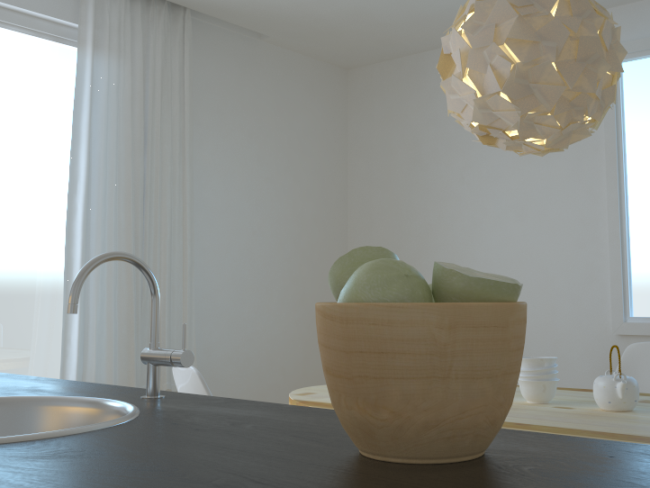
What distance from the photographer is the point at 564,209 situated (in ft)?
14.6

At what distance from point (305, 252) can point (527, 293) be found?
145 cm

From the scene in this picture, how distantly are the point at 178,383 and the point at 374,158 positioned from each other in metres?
3.14

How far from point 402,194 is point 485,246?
720 mm

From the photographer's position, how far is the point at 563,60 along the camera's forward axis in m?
2.44

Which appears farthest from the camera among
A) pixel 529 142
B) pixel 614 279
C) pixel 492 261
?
pixel 492 261

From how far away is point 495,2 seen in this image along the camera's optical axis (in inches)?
99.8

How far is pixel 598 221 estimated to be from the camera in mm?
4310

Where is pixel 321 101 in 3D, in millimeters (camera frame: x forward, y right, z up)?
(5374, -21, 969)

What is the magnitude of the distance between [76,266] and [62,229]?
0.80ft

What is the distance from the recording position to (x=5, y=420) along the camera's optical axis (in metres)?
1.19

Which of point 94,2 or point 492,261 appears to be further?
point 492,261

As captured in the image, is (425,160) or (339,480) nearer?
(339,480)

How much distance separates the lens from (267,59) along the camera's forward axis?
5.01 metres

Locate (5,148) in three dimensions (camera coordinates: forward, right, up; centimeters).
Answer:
(382, -150, 45)

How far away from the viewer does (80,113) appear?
398cm

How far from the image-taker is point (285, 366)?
5.02 meters

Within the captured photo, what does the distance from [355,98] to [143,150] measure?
6.11 ft

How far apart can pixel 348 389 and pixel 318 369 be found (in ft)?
15.0

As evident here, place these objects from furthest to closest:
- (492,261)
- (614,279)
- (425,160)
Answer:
(425,160), (492,261), (614,279)

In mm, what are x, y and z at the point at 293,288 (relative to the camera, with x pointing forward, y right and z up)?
(5090, -200, -280)

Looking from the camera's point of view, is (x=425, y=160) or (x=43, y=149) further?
(x=425, y=160)

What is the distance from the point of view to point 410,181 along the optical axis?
5176 mm
